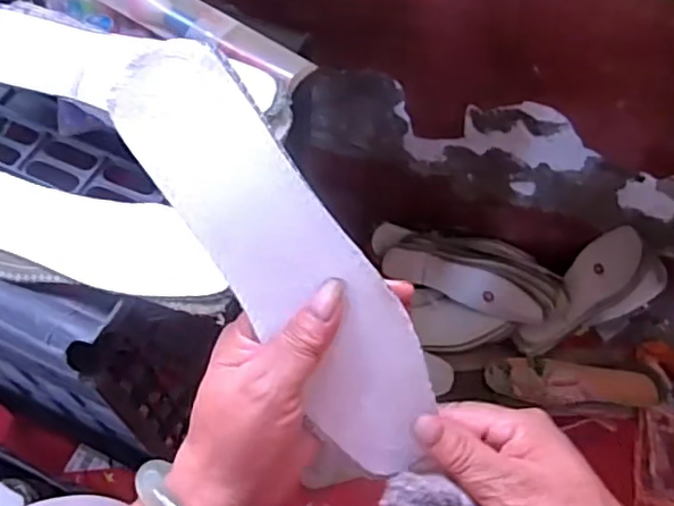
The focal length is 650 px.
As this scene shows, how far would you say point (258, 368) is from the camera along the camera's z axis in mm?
282

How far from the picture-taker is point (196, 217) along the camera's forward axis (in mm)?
285

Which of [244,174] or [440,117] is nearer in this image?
[244,174]

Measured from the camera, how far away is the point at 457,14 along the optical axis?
0.648 meters

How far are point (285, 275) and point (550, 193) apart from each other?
2.007 feet

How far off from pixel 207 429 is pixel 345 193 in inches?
26.85

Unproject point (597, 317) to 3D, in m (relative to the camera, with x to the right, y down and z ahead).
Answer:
(0.361, 0.089, 0.906)

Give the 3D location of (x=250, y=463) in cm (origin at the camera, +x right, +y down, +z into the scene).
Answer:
(-3.7, 8.9, 27.8)

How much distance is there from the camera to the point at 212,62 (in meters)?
0.279

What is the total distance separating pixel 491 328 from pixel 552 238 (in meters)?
0.150

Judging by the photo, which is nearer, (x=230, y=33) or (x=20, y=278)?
(x=20, y=278)

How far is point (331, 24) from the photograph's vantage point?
699 mm

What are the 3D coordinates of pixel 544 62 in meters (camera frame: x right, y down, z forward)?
(0.211, -0.194, 0.667)

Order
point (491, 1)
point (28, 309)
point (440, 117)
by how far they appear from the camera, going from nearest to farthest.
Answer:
point (28, 309) → point (491, 1) → point (440, 117)

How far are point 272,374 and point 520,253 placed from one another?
0.706m

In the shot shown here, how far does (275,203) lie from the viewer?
11.19 inches

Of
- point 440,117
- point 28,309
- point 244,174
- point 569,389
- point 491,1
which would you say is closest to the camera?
point 244,174

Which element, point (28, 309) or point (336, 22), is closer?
point (28, 309)

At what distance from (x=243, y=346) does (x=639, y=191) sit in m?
0.642

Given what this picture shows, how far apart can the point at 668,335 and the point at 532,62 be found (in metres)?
0.511

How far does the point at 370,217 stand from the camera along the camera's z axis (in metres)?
0.958

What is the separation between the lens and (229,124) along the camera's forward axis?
0.279m

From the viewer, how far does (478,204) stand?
34.93 inches
